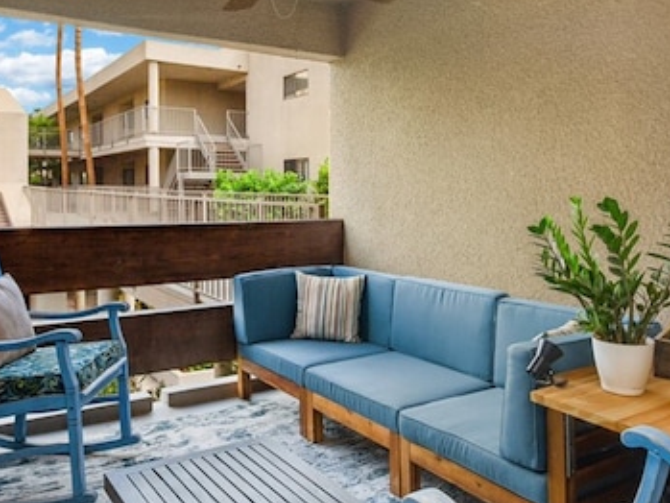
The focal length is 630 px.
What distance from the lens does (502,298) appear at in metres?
3.18

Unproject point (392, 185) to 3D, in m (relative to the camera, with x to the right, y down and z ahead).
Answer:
(0.41, -0.47, 4.36)

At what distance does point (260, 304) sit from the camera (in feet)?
13.3

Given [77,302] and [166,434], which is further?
[77,302]

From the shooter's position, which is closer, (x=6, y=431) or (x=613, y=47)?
(x=613, y=47)

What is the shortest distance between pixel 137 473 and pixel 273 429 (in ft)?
4.43

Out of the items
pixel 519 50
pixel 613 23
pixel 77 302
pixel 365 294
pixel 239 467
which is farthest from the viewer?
pixel 77 302

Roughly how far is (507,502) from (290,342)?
1990mm

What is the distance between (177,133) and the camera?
11210 millimetres

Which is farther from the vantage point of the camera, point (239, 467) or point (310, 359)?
point (310, 359)

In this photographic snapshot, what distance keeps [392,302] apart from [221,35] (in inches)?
83.1

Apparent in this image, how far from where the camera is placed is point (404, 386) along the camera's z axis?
300 cm

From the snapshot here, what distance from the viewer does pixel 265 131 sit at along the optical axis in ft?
33.1

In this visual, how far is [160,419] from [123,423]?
492mm

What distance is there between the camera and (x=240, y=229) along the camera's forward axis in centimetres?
442

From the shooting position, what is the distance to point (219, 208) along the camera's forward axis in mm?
6387

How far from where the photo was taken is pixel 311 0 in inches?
179

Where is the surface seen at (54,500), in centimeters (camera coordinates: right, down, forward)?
(-116, 103, 282)

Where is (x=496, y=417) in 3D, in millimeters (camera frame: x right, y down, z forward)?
(659, 667, 2547)

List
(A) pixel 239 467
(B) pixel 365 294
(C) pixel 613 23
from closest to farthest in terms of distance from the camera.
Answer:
1. (A) pixel 239 467
2. (C) pixel 613 23
3. (B) pixel 365 294

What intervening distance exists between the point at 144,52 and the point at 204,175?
2.23m

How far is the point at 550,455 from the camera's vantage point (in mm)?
2034

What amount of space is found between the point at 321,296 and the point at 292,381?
0.65m
